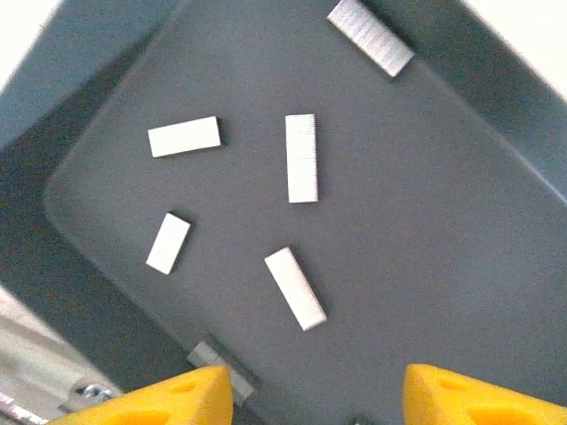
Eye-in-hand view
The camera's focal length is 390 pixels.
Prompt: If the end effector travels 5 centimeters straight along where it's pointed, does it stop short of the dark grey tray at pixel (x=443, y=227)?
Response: Yes

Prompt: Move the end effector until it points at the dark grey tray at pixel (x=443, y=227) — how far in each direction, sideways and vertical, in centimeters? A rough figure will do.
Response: Right: 6 centimeters, up: 0 centimeters

